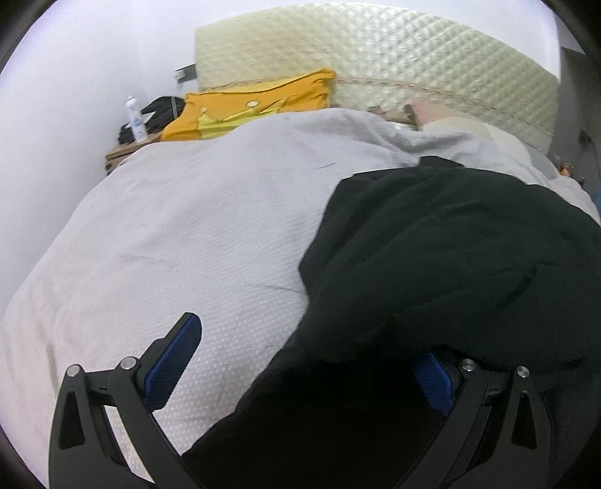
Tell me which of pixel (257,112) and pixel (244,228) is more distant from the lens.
Pixel (257,112).

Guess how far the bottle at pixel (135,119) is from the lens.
64.6 centimeters, roughly.

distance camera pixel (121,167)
Maybe 50.3 centimeters.

